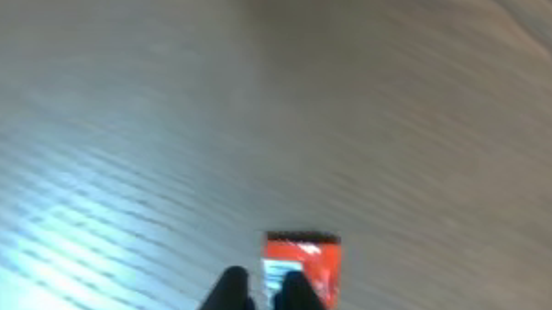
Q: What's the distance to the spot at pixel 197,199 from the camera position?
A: 25.9 cm.
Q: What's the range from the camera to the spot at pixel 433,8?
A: 25.8 cm.
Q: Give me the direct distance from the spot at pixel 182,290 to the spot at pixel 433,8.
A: 16.5 cm.
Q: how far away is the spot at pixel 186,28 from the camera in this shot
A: 24.7 cm.
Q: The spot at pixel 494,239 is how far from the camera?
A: 27.8 cm.
